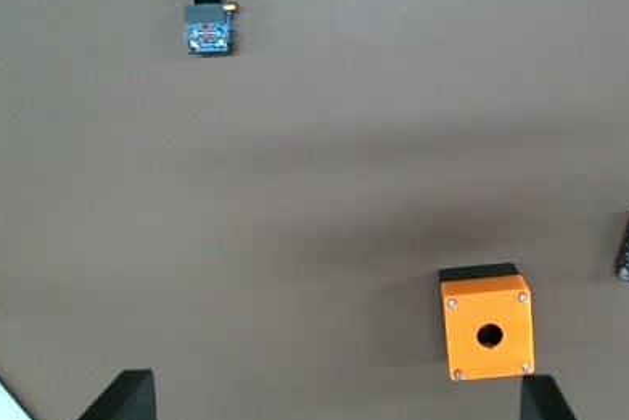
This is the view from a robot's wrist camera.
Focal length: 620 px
Operator: tool tip to the orange box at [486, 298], distance please
Reply in plain English.
Robot: approx 14.6 in
